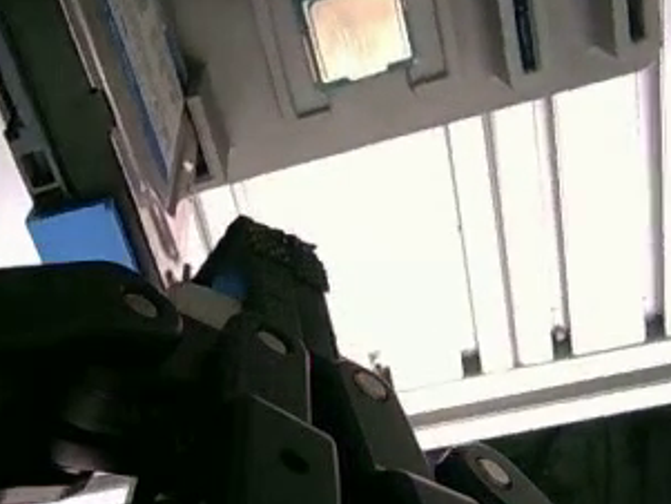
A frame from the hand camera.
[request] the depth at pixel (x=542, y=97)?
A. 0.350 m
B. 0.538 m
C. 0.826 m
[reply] A. 0.350 m
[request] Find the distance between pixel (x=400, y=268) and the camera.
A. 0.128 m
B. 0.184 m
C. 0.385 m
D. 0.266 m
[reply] C. 0.385 m
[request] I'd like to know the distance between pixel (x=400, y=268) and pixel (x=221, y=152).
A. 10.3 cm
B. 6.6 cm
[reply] A. 10.3 cm
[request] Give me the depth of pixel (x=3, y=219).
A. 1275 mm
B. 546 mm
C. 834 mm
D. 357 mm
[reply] D. 357 mm
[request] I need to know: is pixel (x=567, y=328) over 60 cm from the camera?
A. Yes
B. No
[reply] B. No
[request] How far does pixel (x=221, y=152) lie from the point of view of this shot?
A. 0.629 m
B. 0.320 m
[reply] B. 0.320 m
